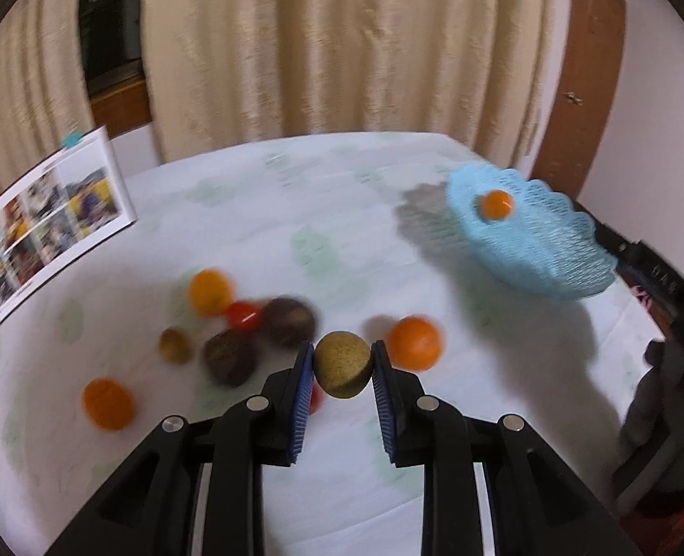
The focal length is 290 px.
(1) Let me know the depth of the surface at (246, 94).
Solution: 0.463 meters
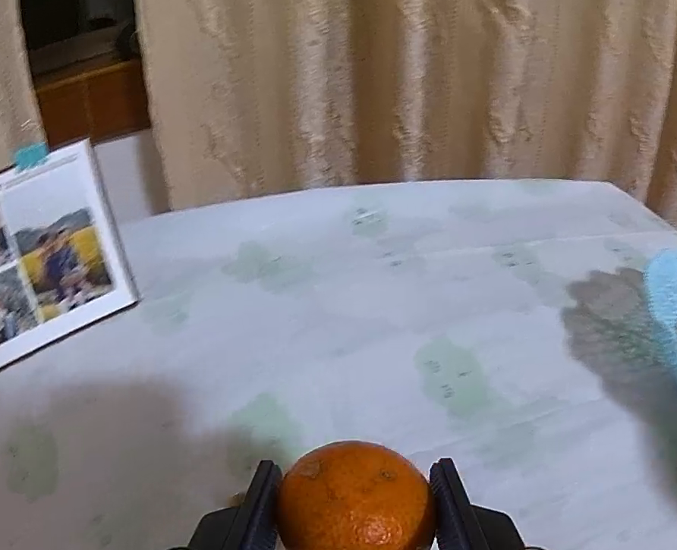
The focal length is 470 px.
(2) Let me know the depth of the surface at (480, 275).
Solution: 0.380 meters
